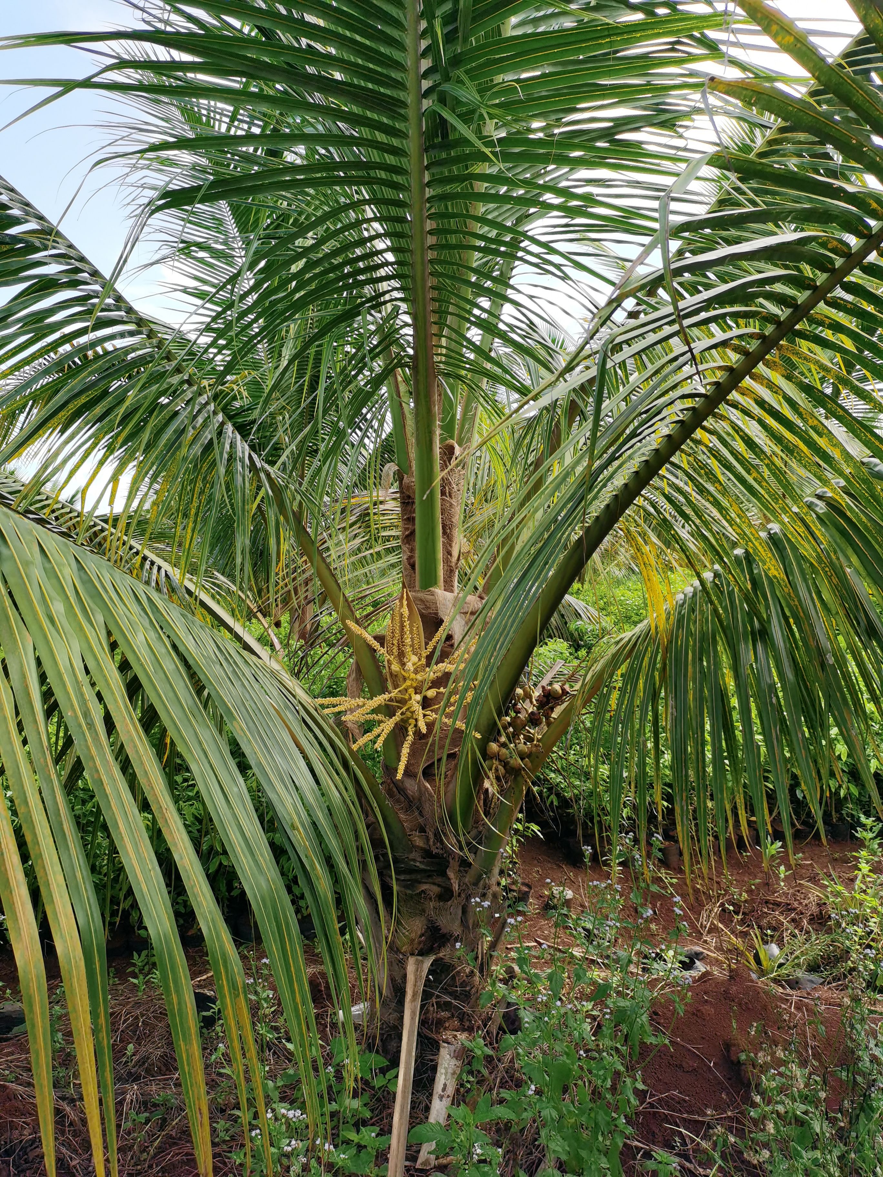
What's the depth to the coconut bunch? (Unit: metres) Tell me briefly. Close to 2.59 meters.
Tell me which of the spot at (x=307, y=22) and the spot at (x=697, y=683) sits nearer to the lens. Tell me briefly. The spot at (x=307, y=22) is nearer.
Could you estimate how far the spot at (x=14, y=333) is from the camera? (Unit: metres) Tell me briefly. Roughly 2.20 meters.
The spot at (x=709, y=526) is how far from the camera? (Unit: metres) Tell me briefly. I'd estimate 2.14 meters.
